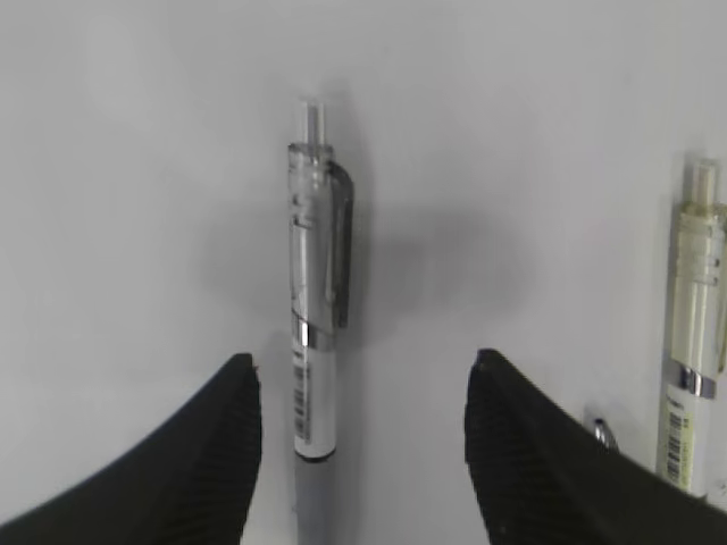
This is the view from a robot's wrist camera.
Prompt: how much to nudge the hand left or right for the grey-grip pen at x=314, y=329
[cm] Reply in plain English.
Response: 1.2 cm to the left or so.

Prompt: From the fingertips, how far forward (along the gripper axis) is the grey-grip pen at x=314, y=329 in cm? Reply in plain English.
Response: Approximately 2.3 cm.

